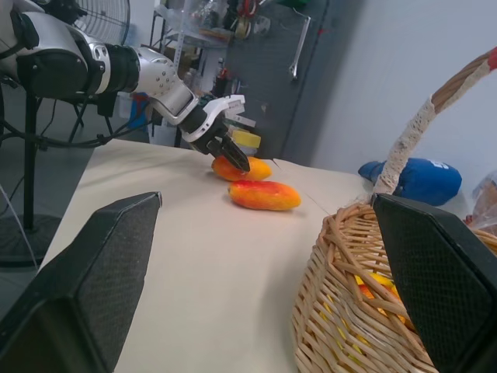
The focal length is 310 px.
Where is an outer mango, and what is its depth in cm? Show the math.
Location: (273, 196)
Edge pixels: (229, 194), (299, 196)
Size in pixels = sqrt((299 - 229)**2 + (196 - 194)**2) = 70 px
Real size ~ 10.8 cm
Distance from the camera = focal length * real size / size in pixels = 310 * 10.8 / 70 = 47.8 cm
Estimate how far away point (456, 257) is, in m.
0.063
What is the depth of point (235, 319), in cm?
26.0
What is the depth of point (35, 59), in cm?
29.9
